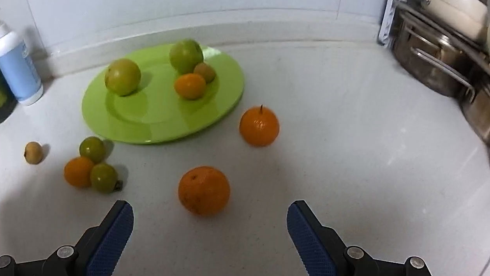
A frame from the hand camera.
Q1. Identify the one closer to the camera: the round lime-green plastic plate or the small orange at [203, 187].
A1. small orange

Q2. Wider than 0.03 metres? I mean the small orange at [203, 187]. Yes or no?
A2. yes

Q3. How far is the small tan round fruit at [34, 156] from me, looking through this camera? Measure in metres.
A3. 0.238

